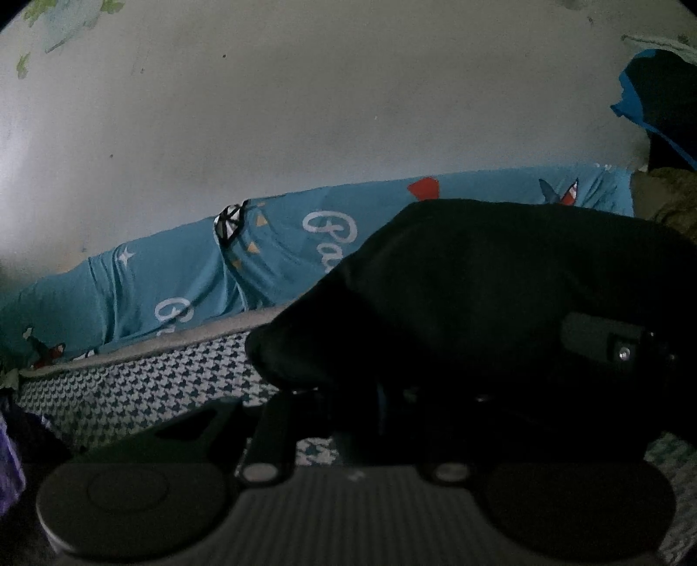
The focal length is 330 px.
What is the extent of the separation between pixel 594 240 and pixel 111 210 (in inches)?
26.52

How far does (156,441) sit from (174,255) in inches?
18.53

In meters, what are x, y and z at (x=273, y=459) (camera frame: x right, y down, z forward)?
(-0.019, 0.034, 0.066)

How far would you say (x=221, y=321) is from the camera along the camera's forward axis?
1.559 ft

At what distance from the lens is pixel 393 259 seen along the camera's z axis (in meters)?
0.17

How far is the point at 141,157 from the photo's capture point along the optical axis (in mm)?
444

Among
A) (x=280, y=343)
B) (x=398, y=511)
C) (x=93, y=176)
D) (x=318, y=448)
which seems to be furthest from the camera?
(x=93, y=176)

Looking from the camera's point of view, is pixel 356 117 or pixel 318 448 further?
pixel 356 117

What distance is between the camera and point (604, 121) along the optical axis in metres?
0.59

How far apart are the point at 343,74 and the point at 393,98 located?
99mm

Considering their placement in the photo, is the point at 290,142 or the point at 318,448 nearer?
the point at 318,448

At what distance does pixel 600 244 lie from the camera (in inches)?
4.28

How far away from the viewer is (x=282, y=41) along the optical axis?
41.5 cm

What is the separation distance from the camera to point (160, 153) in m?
0.45

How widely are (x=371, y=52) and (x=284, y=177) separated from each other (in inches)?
11.17

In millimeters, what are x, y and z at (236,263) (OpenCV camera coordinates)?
(-180, -67, 466)

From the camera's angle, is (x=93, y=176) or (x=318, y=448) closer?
(x=318, y=448)

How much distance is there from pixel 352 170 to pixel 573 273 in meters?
0.50

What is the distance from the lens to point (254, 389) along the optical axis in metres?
0.36

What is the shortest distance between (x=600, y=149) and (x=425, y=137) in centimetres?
53.7

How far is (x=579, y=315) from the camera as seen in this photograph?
0.11 m

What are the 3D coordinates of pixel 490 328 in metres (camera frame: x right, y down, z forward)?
(0.058, 0.009, 0.137)

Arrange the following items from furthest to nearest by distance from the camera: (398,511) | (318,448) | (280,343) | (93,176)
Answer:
(93,176), (318,448), (280,343), (398,511)
